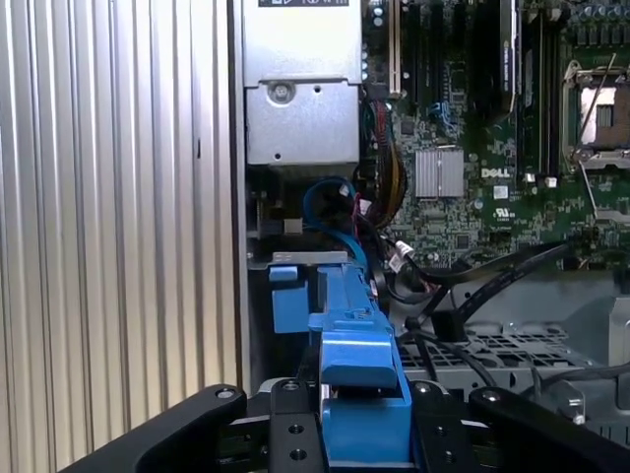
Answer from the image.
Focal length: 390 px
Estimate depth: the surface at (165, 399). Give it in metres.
0.390 m.
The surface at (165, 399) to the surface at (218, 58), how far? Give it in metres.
0.343 m.
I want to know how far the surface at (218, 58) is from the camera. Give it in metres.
0.378 m.
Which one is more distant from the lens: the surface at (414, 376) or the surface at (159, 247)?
The surface at (159, 247).
